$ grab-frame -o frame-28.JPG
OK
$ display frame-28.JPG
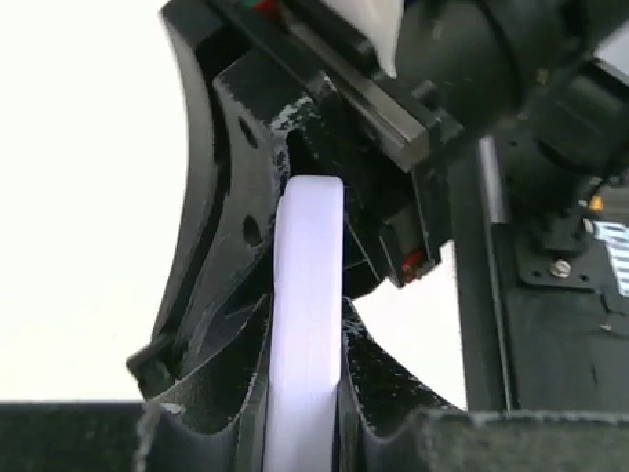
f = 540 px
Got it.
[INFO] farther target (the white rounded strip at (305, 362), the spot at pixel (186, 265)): spot at pixel (186, 265)
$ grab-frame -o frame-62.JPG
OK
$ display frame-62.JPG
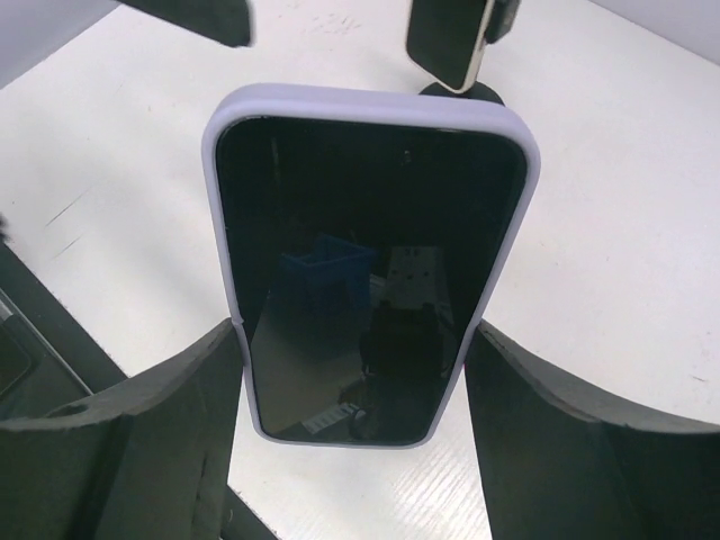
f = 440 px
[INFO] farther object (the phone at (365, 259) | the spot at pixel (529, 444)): phone at (365, 259)
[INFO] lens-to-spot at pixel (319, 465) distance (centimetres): 38.3
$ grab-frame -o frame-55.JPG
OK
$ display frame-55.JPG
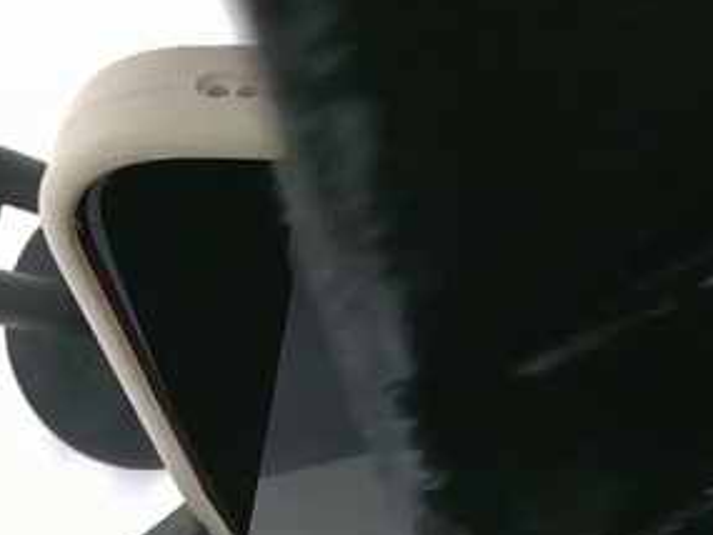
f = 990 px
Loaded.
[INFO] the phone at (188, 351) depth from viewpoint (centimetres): 9.9
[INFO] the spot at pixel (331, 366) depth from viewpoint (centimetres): 9.8
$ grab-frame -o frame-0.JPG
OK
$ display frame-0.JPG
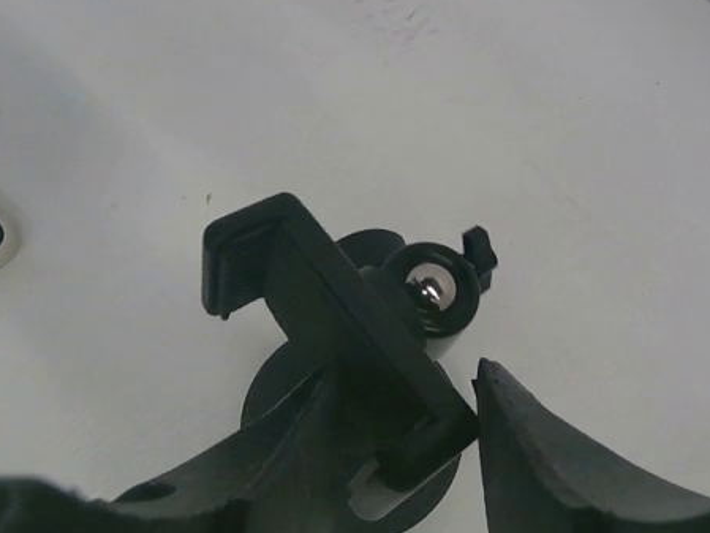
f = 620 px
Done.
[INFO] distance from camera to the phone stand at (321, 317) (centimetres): 14.8
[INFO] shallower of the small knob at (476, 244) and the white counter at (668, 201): small knob
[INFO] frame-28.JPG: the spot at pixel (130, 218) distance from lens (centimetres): 43.6
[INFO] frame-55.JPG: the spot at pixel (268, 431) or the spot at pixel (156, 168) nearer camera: spot at pixel (156, 168)
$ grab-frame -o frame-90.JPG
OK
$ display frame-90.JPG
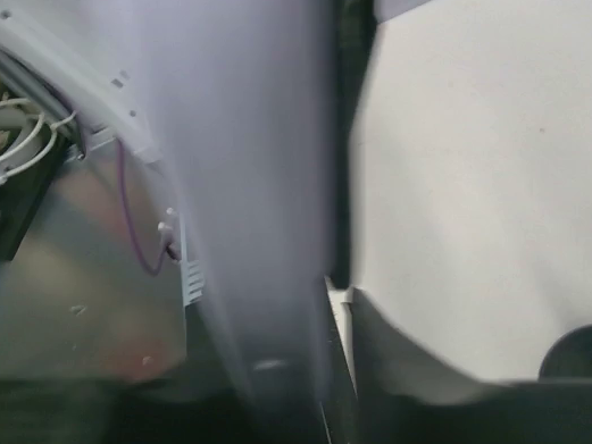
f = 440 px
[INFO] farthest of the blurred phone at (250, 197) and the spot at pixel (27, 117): spot at pixel (27, 117)
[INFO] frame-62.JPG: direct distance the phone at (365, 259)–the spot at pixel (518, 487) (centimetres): 6.4
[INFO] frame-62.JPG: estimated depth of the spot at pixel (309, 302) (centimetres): 12.6
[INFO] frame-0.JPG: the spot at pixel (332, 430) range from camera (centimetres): 12.7
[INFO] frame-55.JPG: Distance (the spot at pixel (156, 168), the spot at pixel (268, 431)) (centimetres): 3.7
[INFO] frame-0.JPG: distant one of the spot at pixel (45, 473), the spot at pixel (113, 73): spot at pixel (113, 73)
